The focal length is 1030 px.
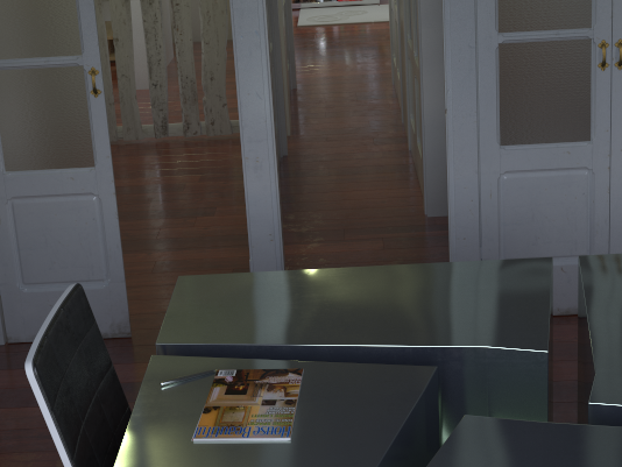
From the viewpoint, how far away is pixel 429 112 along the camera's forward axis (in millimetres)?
5184

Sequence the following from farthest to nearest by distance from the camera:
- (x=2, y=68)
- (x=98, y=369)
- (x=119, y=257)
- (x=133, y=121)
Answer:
(x=133, y=121), (x=119, y=257), (x=2, y=68), (x=98, y=369)

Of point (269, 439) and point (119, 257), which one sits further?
point (119, 257)

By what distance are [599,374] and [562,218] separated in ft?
5.46

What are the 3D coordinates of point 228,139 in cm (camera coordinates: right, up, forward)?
(-55, 64, 695)

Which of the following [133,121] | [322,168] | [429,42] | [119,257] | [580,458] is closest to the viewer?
[580,458]

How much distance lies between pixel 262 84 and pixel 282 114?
2.52 m

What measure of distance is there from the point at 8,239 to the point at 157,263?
3.23 ft

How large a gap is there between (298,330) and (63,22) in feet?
5.67

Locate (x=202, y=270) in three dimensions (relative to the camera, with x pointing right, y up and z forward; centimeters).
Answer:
(-51, -17, 493)

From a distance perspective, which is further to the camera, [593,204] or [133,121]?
[133,121]

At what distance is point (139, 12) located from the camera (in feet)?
27.0

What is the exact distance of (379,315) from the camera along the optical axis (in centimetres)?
291

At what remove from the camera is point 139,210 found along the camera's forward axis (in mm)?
5757

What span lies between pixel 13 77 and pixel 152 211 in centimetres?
185

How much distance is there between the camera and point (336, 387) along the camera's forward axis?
257 centimetres

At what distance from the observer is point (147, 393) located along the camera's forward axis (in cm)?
260

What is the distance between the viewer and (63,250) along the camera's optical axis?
4216mm

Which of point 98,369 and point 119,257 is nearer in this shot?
point 98,369

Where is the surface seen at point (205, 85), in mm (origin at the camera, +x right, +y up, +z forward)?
(-707, 988, 6858)

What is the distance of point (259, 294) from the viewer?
10.1ft

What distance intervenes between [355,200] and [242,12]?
2038 mm

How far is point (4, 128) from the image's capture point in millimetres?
4033
